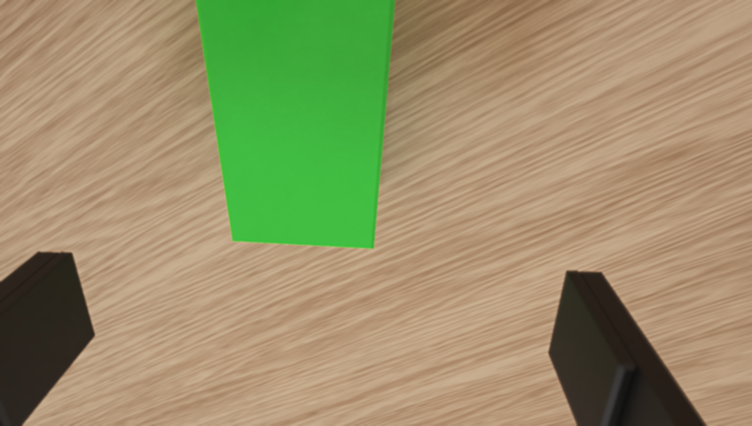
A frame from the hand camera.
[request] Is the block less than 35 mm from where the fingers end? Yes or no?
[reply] no
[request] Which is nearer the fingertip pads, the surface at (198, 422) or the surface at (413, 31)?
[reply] If you compare the surface at (198, 422) and the surface at (413, 31), the one nearest the gripper jaws is the surface at (413, 31).
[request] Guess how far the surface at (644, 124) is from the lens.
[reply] From the lens, the surface at (644, 124) is about 169 mm away.
